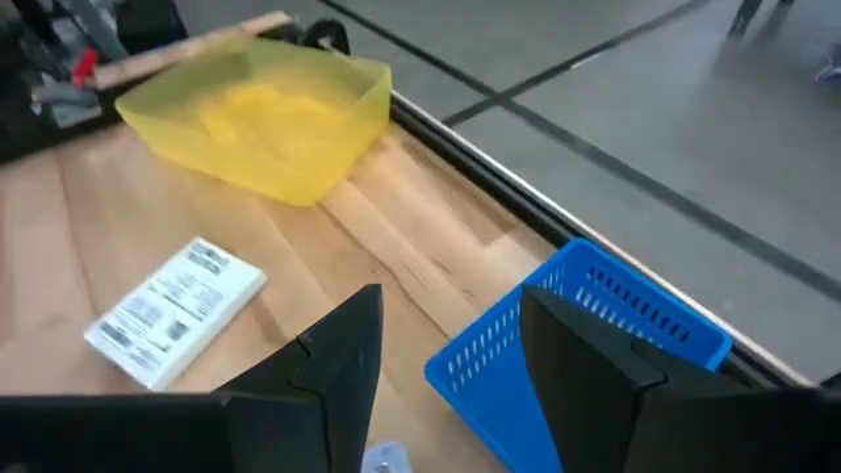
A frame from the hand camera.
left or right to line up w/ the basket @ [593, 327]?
Right.
